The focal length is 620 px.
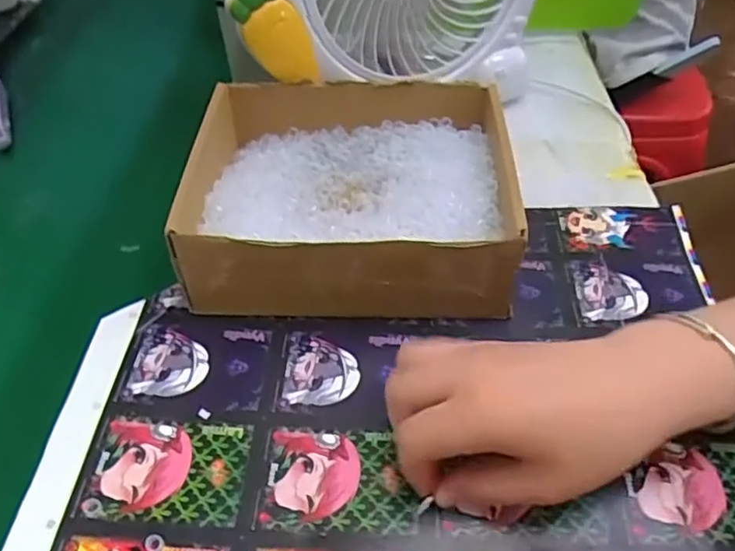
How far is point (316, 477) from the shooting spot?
0.33 m

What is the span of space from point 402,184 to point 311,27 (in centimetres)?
13.5

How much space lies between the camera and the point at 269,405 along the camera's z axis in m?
0.36

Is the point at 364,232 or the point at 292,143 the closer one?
the point at 364,232

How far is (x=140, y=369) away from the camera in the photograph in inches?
14.50

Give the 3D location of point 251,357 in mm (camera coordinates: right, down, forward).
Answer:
(-71, 50, 378)

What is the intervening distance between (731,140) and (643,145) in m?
0.46

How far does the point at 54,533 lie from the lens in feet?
1.00

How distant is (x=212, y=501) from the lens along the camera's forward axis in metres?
0.32

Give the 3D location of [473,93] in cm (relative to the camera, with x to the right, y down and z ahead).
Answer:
(7.8, -13.5, 45.7)

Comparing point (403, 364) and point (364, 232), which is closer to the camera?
point (403, 364)

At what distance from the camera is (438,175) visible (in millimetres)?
435

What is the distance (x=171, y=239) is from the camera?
1.148ft

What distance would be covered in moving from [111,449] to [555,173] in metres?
0.38

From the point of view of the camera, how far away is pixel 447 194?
0.42 metres

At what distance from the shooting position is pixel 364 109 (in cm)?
46.9

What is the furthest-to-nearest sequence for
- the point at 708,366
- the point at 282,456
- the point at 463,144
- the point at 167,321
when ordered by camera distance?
the point at 463,144, the point at 167,321, the point at 282,456, the point at 708,366

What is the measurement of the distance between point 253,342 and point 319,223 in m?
0.10

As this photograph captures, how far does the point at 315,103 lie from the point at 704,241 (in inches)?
43.02

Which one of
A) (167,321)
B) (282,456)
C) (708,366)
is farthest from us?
(167,321)

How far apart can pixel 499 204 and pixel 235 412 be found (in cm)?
21.5

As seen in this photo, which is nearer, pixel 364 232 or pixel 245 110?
pixel 364 232

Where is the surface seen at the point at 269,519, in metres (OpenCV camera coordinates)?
(-0.050, 0.124, 0.312)
